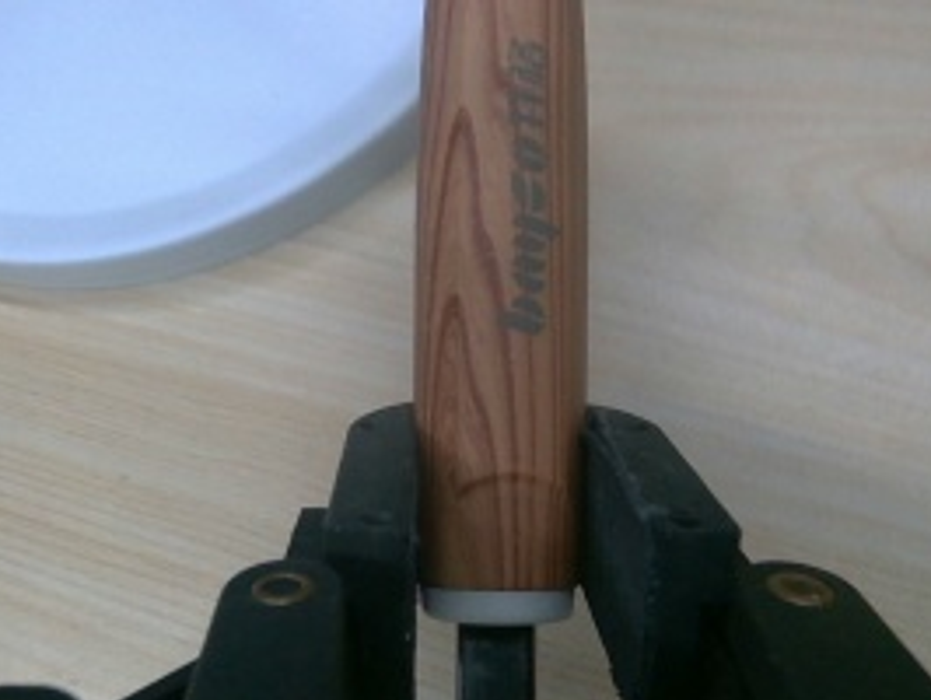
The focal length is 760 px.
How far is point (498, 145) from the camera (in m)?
0.083
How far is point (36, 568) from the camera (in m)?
0.158
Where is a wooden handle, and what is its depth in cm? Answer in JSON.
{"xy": [502, 176], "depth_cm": 8.2}
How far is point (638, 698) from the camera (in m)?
0.075
